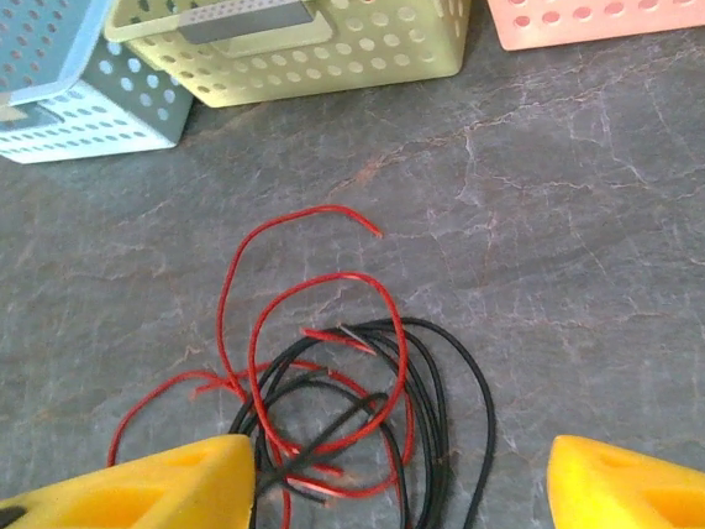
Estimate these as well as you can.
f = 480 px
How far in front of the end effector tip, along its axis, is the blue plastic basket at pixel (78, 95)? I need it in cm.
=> About 24.5cm.
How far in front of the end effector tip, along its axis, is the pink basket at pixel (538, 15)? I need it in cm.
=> About 20.6cm.
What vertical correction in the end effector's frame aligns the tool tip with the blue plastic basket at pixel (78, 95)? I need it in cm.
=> Up by 4.4cm.
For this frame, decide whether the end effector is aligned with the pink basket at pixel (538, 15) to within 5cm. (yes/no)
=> no
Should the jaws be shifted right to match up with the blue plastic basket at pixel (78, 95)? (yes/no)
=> no
